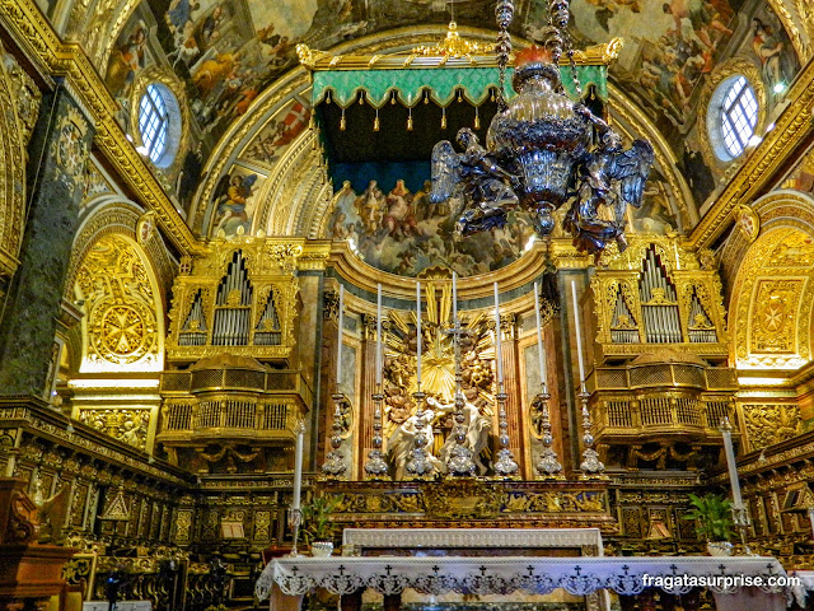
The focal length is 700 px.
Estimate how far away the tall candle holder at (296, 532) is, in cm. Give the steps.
Opposite edges: (296, 508), (293, 556)
Actual size ≈ 36.1 cm
Size in pixels = √((296 − 293)² + (556 − 508)²) = 48 px
Distance = focal length × actual size ÷ size in pixels = 700 × 36.1 ÷ 48 = 526.5 cm
